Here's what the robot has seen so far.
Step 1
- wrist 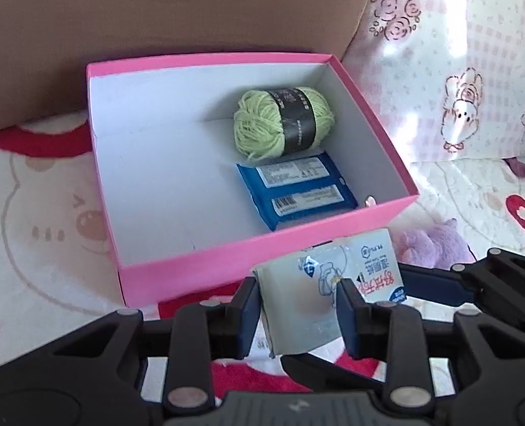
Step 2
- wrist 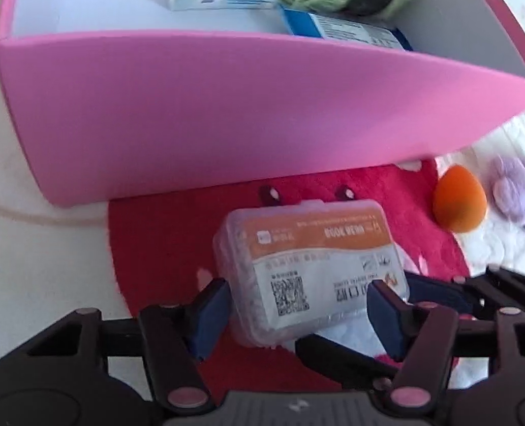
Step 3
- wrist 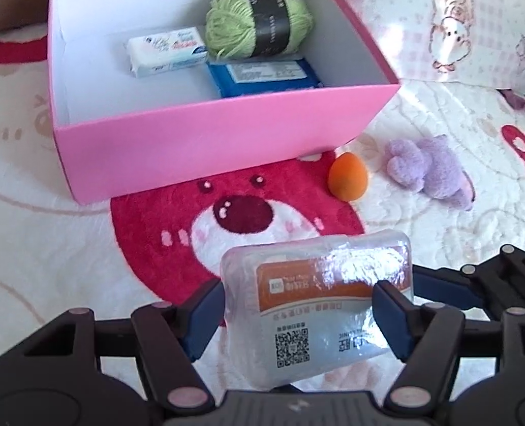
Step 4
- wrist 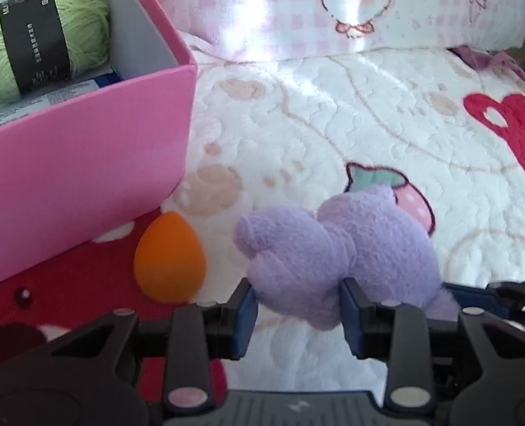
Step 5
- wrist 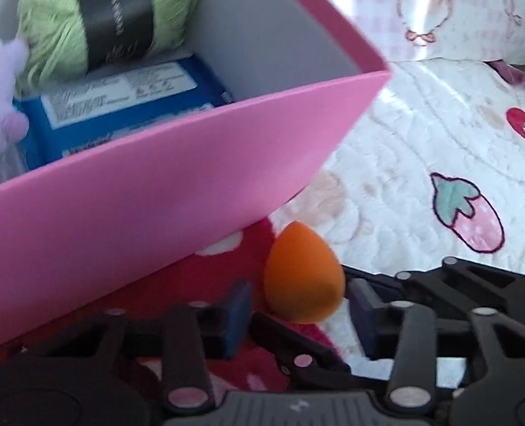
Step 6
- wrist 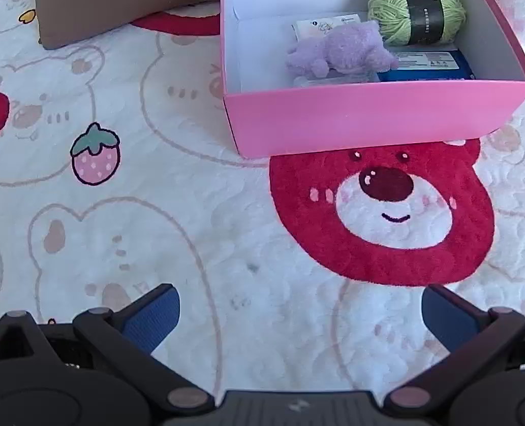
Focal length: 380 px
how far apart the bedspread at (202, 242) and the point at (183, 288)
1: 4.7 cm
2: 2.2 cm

1

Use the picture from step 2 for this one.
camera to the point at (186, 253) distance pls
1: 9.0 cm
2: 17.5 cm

2

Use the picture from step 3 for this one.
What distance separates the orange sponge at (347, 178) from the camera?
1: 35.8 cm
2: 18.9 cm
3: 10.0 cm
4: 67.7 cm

1

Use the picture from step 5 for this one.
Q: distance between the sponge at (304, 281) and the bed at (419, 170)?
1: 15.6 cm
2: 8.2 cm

1

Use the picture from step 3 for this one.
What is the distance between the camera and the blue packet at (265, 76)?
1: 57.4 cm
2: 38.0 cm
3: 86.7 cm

2

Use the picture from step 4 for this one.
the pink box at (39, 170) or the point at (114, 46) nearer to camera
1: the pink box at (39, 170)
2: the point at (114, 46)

1

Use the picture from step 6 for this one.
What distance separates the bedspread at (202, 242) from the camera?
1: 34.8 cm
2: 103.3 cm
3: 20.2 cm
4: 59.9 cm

1

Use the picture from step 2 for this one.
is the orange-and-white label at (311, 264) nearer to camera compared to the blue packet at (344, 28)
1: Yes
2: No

1

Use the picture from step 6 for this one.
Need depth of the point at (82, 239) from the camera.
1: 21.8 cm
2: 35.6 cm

2

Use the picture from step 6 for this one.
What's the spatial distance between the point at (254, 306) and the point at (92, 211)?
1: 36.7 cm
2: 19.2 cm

2

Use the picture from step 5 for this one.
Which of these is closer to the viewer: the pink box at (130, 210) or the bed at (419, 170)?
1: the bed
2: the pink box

2

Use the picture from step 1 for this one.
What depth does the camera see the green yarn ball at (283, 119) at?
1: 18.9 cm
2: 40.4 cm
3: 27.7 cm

2

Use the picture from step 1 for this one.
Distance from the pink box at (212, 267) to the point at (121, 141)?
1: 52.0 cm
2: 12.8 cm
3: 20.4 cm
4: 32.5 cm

3

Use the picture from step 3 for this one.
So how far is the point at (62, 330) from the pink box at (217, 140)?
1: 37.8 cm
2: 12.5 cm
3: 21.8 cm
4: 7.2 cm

3

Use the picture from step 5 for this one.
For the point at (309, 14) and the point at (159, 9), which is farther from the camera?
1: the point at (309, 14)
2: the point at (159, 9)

2

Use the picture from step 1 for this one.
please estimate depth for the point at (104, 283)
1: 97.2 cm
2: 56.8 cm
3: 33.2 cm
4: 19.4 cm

3

